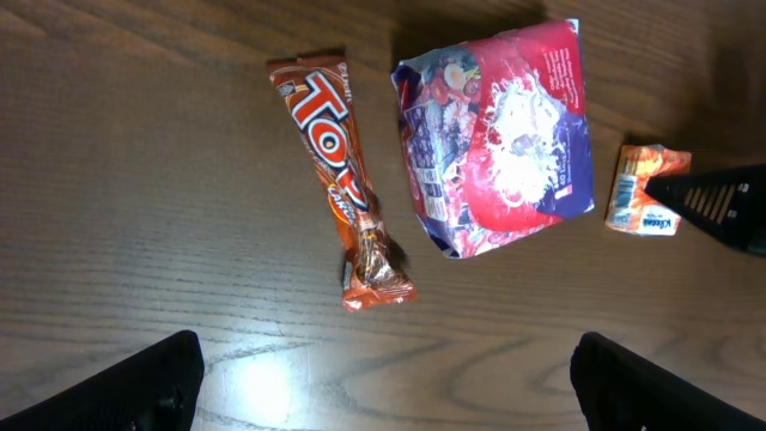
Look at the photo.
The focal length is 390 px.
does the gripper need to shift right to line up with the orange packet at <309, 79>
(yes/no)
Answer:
No.
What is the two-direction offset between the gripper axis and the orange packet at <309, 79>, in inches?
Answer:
It's 1.8 in left and 1.7 in up in the gripper's frame.
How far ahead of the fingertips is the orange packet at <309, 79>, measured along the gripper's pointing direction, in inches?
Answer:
That'd be 6.9 in.
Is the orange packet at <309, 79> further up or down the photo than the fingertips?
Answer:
The orange packet at <309, 79> is further up in the photo.
